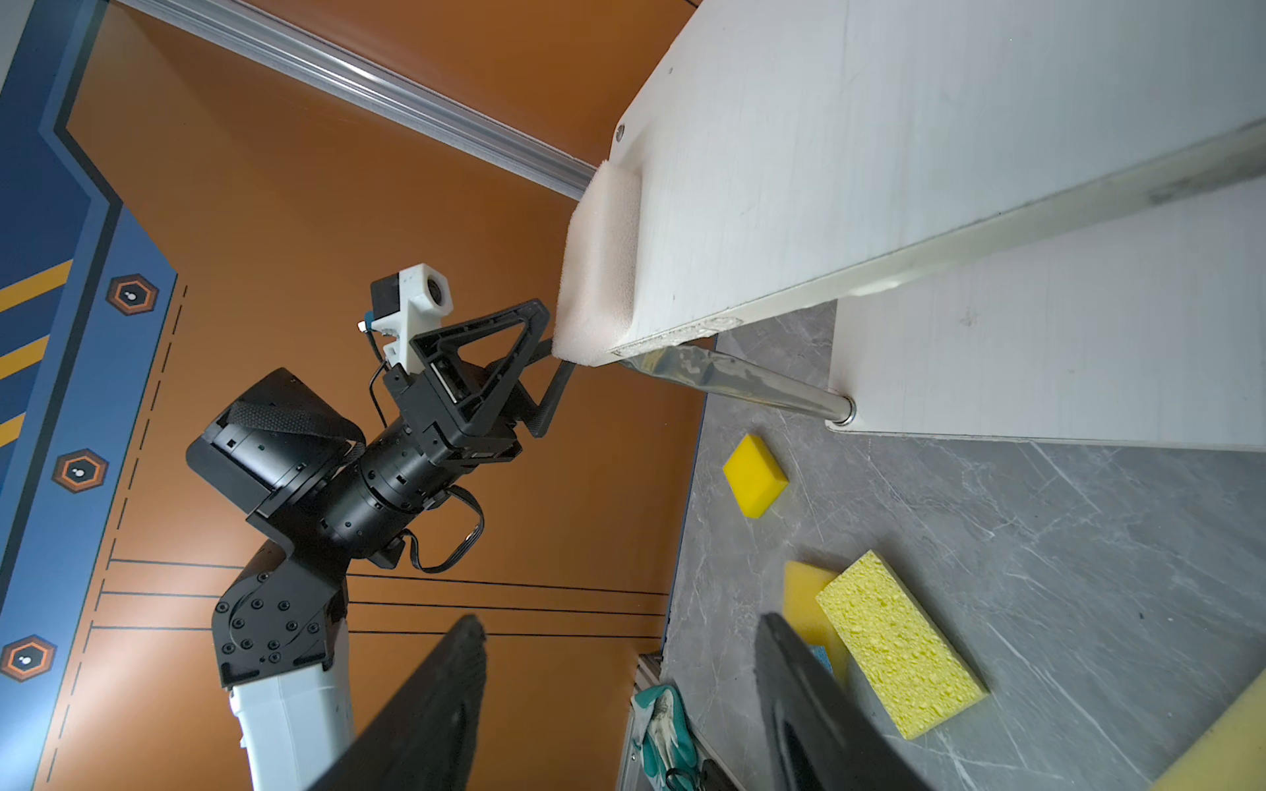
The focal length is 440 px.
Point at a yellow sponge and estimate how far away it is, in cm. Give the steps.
Location: (925, 685)
Edges: (864, 673), (930, 621)
Apparent span = √((930 - 864)² + (673 - 621)²) = 84 px
Physical span ≈ 7.5 cm
Depth = focal length × physical span / apparent span = 440 × 7.5 / 84 = 39.3 cm
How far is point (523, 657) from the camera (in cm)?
71.5
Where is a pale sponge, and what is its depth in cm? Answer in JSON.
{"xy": [600, 256], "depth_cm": 27.1}
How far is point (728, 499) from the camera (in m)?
0.67
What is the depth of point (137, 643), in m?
0.53
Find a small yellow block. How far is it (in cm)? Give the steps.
Location: (753, 473)
Edges: (735, 450), (770, 504)
Apparent span = √((770 - 735)² + (504 - 450)²) = 64 px
Physical span ≈ 8.4 cm
Depth = focal length × physical span / apparent span = 440 × 8.4 / 64 = 57.8 cm
